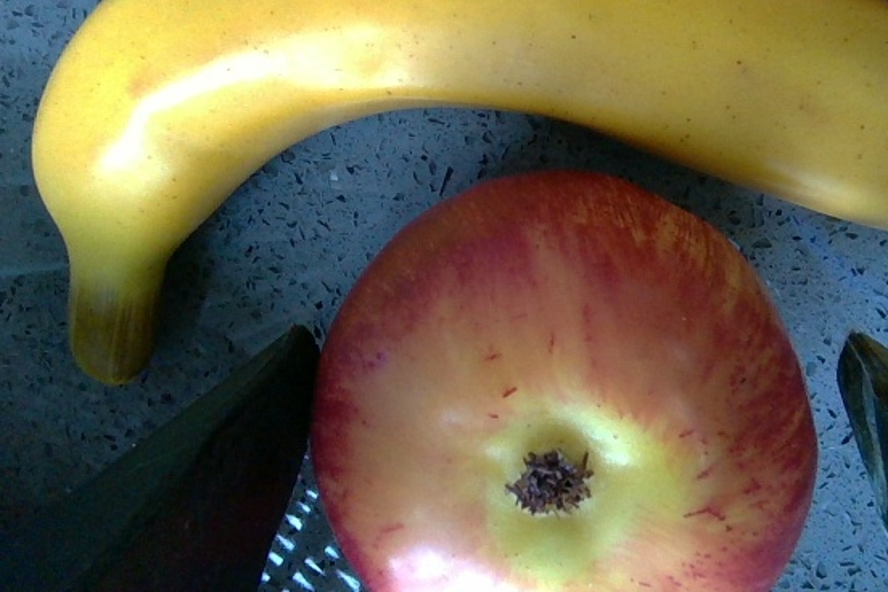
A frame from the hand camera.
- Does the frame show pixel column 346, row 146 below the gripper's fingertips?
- no
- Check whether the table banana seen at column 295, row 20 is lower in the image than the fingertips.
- no
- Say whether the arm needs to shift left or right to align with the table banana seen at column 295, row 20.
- left
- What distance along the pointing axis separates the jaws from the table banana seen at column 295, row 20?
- ~2.6 centimetres
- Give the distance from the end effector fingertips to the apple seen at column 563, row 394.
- ~3.1 centimetres
